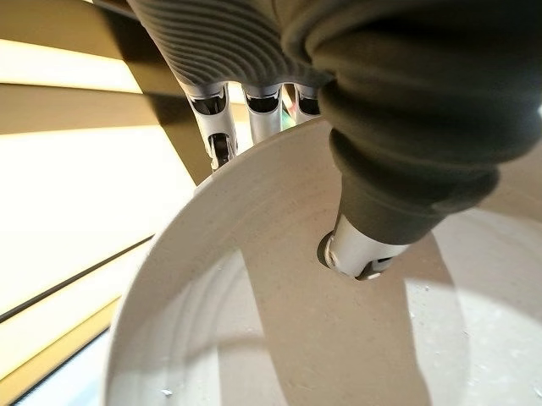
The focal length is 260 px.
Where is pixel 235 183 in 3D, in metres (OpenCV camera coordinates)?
(-0.019, -0.015, 0.121)

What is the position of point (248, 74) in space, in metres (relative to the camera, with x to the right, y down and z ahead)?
(-0.010, -0.051, 0.095)

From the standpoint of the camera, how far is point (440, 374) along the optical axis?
4.49 inches

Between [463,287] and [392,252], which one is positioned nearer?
[392,252]

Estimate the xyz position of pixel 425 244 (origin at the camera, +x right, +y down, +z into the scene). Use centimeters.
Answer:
(7.1, 1.3, 12.7)

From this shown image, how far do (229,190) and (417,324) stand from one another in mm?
105

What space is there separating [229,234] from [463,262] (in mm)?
111

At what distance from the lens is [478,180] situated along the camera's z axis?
2.28 inches

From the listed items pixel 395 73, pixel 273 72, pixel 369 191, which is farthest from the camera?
pixel 273 72

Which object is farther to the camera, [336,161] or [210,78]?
[210,78]

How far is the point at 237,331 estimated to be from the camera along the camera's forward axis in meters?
0.132

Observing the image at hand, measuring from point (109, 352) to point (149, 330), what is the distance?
0.67 inches

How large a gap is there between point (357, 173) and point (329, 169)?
6.1 cm

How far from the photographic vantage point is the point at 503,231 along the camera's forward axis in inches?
4.59

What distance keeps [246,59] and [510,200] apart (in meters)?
0.120

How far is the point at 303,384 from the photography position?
11.7 centimetres

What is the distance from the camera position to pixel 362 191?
0.241 ft

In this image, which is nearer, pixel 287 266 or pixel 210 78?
pixel 210 78

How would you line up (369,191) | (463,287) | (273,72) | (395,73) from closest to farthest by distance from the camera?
(395,73)
(369,191)
(273,72)
(463,287)

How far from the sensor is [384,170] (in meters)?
0.065

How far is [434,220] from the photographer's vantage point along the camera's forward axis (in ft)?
0.232

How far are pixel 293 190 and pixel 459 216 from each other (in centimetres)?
7.8

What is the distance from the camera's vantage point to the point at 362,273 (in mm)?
104
